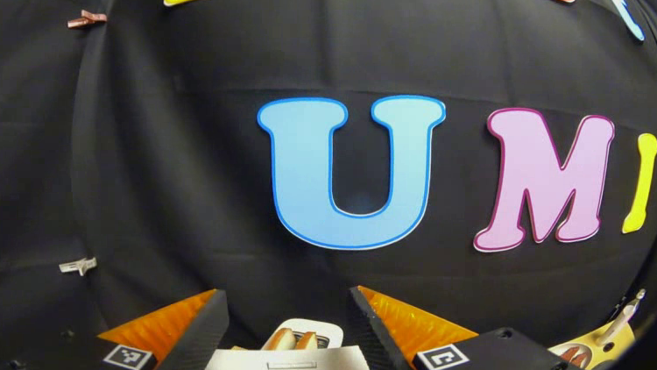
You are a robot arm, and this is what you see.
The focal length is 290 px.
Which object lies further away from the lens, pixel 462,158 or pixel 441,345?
pixel 462,158
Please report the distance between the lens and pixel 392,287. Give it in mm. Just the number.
501
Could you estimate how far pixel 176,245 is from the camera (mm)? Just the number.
532
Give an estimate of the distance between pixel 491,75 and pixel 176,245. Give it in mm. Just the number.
739
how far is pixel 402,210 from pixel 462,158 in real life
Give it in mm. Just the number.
146
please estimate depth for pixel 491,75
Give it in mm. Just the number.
411
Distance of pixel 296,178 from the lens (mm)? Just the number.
478
